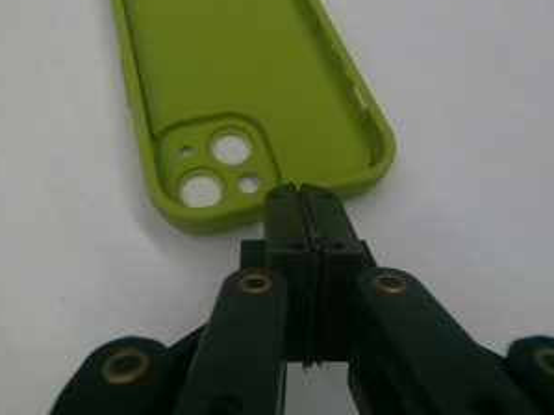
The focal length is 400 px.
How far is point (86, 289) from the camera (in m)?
0.109
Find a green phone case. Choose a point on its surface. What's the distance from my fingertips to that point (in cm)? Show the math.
Where the fingertips would meet: at (295, 216), depth ≈ 11.2 cm
Green phone case: at (243, 80), depth ≈ 14.6 cm
Ahead = object depth - fingertip depth = 14.6 - 11.2 = 3.4 cm
Right of the fingertips ≈ -1.6 cm
Down from the fingertips ≈ -4.7 cm
Straight-line distance = sqrt(ahead^2 + right^2 + down^2) = sqrt(3.4^2 + (-1.6)^2 + (-4.7)^2) = 6.0 cm
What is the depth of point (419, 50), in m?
0.164
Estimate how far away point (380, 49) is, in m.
0.163
